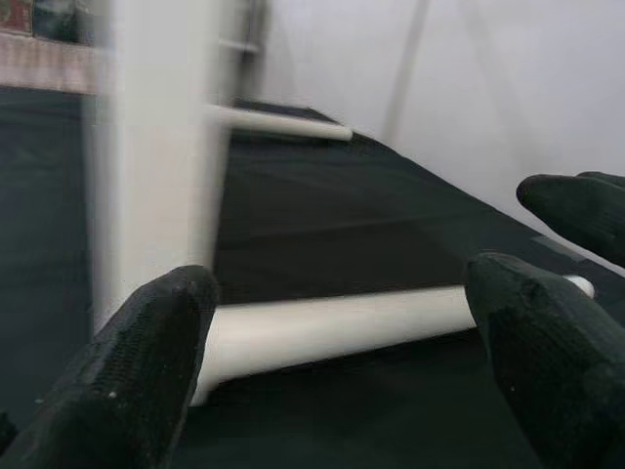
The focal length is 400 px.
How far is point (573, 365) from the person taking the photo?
0.06 meters

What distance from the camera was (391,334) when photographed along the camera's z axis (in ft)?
0.80

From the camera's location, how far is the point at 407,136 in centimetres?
84.4

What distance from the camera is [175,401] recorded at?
7.3 cm

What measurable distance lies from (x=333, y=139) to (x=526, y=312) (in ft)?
2.74

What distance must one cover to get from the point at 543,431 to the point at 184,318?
0.226 ft

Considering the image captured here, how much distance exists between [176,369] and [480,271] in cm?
7.0

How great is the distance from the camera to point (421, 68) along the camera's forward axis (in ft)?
2.66

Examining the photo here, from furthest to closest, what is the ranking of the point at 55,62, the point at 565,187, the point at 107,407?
the point at 55,62 > the point at 565,187 > the point at 107,407

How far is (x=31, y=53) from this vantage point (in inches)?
47.40

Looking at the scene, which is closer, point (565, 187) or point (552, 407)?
point (552, 407)

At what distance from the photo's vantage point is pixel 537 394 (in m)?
0.07

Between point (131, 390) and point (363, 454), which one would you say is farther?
point (363, 454)

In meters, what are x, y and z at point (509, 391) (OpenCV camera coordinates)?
(0.039, 0.031, 0.079)

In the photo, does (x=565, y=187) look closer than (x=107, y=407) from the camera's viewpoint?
No

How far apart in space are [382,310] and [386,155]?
0.67m

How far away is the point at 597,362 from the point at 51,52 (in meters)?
1.56

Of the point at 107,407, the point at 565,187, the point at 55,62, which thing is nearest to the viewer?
the point at 107,407

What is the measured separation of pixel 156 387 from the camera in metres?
0.07

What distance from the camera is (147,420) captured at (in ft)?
0.21

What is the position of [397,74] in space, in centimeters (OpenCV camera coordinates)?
(17.8, -34.3, 84.7)

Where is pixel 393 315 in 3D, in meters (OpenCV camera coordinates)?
(0.048, 0.050, 0.246)
